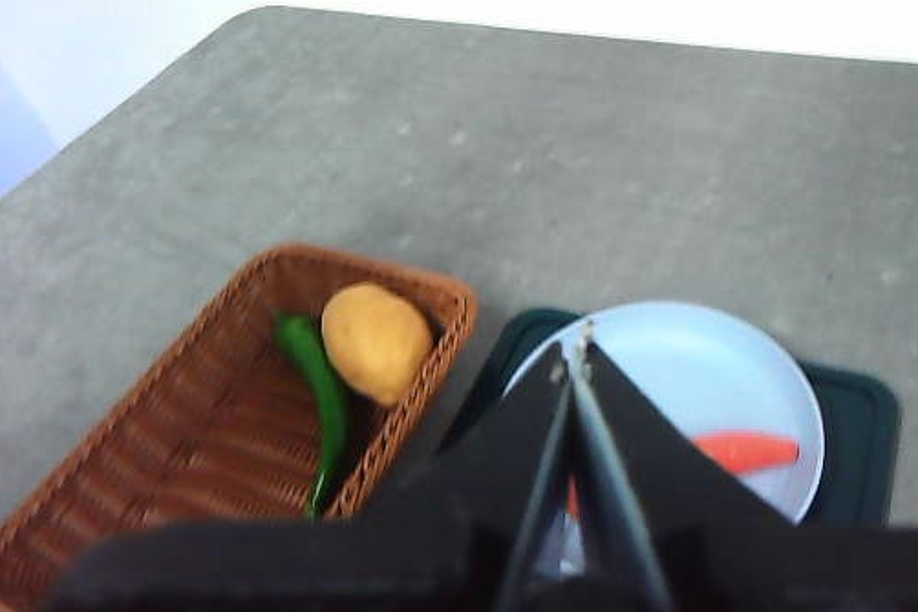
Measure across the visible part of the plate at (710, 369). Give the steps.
Actual span ~ 18.2 cm
Opposite edges: (564, 328), (823, 445)
Span in the image = sqrt((823 - 564)**2 + (445 - 328)**2) = 284 px
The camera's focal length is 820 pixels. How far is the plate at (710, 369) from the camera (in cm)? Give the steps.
Depth = focal length * actual span / span in the image = 820 * 18.2 / 284 = 52.5 cm
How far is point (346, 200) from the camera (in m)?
0.742
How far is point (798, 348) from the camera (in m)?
0.561
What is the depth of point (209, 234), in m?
0.733
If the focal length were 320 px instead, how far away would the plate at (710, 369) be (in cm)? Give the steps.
Depth = focal length * actual span / span in the image = 320 * 18.2 / 284 = 20.5 cm
